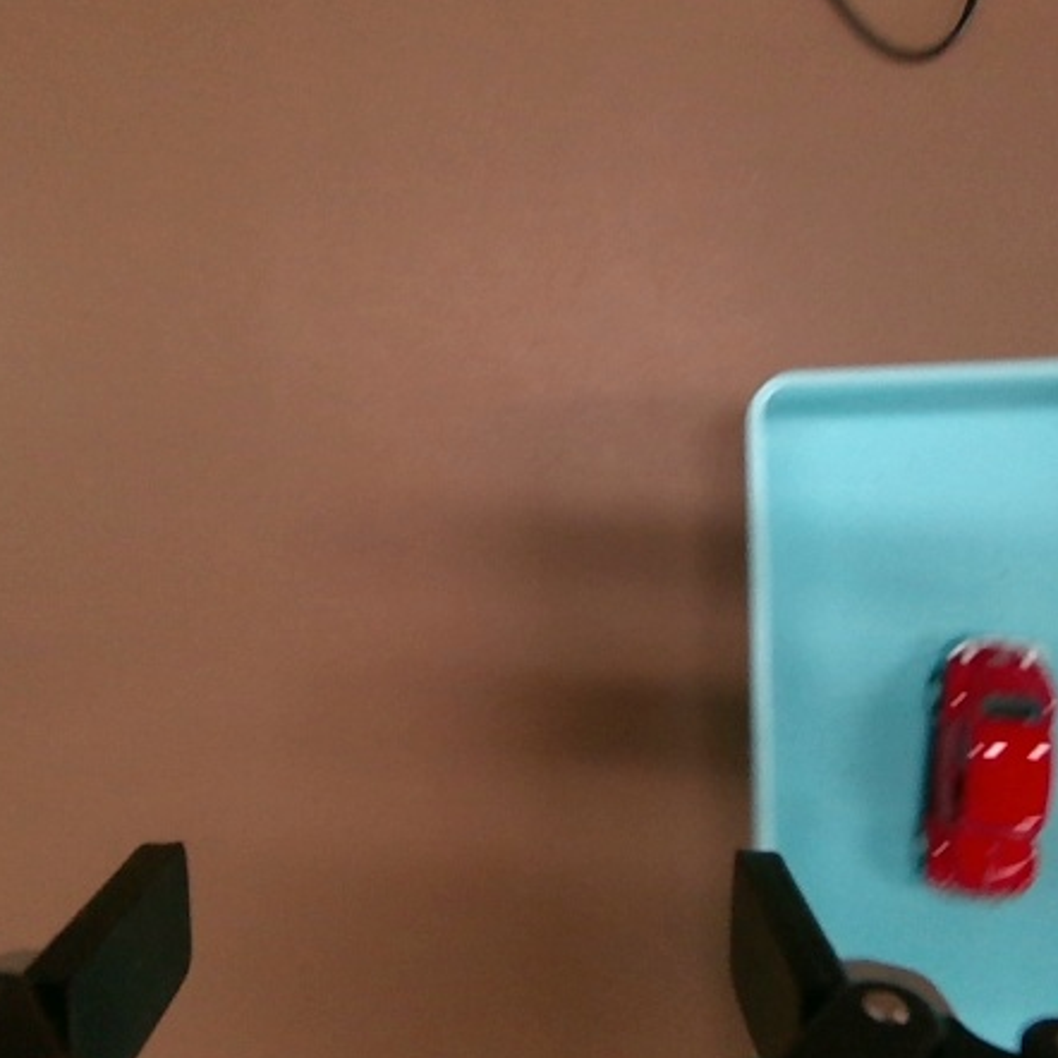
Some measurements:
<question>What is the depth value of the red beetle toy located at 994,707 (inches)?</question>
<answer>14.6in.</answer>
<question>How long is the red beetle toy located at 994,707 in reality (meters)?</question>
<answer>0.105m.</answer>
